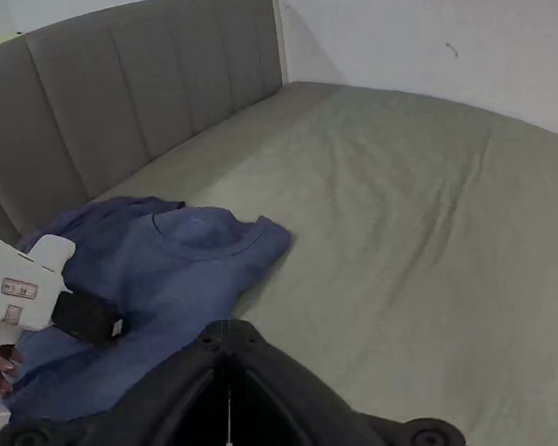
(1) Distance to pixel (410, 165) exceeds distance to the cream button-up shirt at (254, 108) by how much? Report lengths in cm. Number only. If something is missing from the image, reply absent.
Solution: absent
